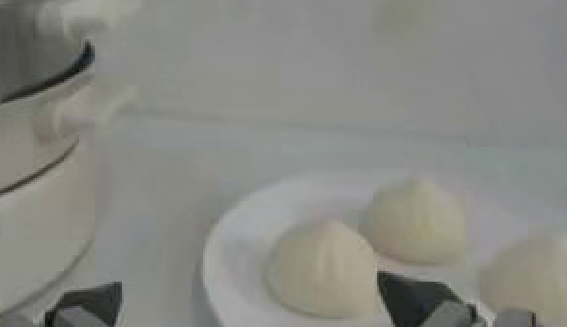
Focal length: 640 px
pixel (358, 211) or the baozi seen at (324, 267) farther away:
pixel (358, 211)
range to pixel (109, 188):
0.585 meters
pixel (136, 39) depth:
0.728 meters
